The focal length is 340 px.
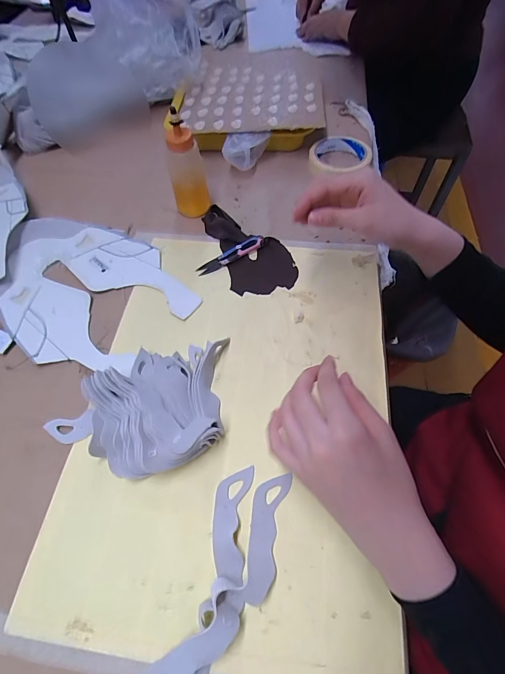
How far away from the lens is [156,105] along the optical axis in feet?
2.081

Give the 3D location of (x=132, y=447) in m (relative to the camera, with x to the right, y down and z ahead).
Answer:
(-0.112, 0.103, 0.315)

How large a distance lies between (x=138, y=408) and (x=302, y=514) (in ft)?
0.591

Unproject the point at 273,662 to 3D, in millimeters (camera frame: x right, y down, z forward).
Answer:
(16, 247, 258)

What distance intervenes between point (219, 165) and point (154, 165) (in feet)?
0.351

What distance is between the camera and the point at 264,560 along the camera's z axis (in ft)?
0.948

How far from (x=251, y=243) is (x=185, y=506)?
326 millimetres

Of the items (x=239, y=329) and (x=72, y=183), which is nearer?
(x=239, y=329)

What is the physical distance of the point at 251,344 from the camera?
396 mm

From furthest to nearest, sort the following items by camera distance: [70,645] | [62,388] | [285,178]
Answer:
1. [285,178]
2. [62,388]
3. [70,645]

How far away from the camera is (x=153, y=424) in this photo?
0.317 m

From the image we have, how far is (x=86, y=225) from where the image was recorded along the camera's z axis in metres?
0.479

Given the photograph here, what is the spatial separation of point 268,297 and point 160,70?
0.448 meters

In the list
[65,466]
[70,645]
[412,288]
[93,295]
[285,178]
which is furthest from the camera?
[412,288]

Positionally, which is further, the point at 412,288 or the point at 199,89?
the point at 412,288

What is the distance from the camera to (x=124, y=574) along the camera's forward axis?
290 mm

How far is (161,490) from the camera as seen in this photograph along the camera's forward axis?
0.320 meters

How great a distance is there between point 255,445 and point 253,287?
0.644 feet

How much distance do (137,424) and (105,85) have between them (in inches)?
24.93

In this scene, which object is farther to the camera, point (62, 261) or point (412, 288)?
point (412, 288)

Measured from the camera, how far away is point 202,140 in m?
0.534

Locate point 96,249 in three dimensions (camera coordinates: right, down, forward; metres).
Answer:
(-0.215, -0.121, 0.465)

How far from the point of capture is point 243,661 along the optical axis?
257 mm
